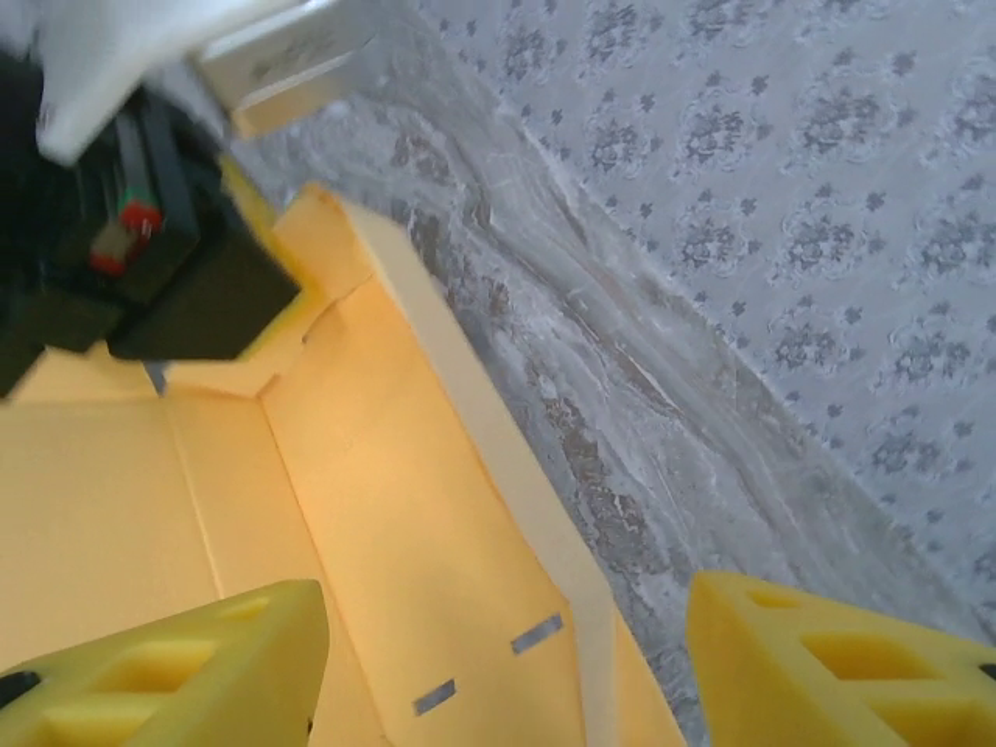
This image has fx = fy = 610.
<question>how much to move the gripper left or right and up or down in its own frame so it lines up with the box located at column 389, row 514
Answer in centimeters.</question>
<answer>left 4.0 cm and down 6.6 cm</answer>
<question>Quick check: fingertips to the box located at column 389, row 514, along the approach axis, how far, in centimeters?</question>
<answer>10.6 cm</answer>
